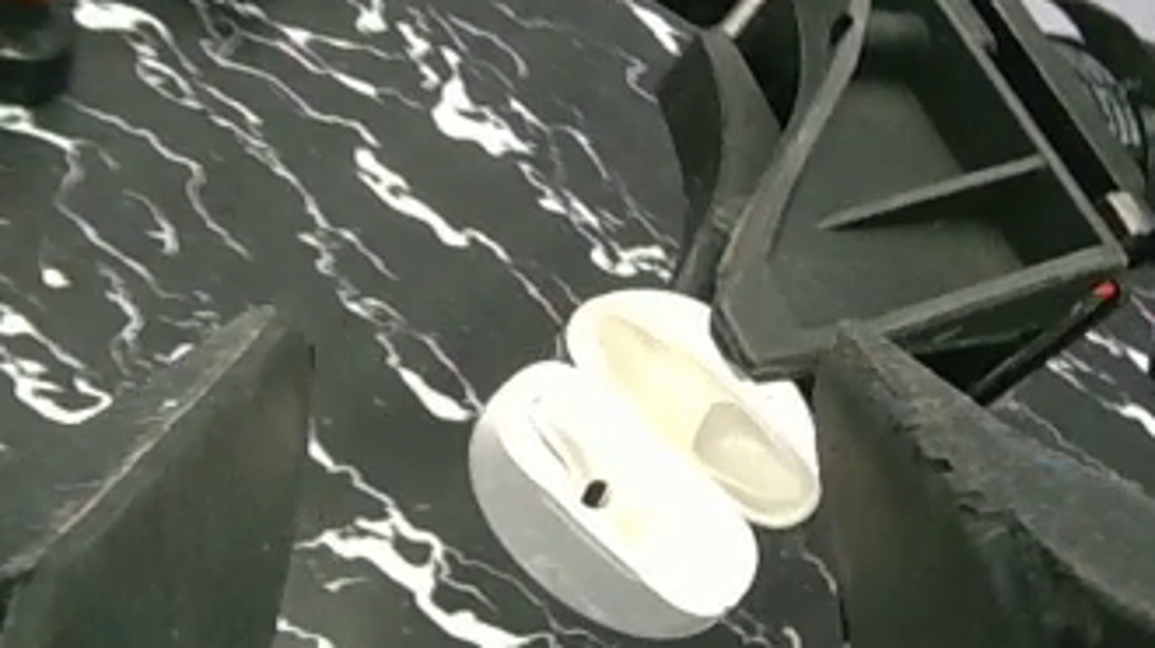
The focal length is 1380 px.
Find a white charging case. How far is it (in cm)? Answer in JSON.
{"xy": [635, 460], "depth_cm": 20.7}
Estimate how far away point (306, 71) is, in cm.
51.7
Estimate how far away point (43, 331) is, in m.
0.401
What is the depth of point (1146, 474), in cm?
53.7
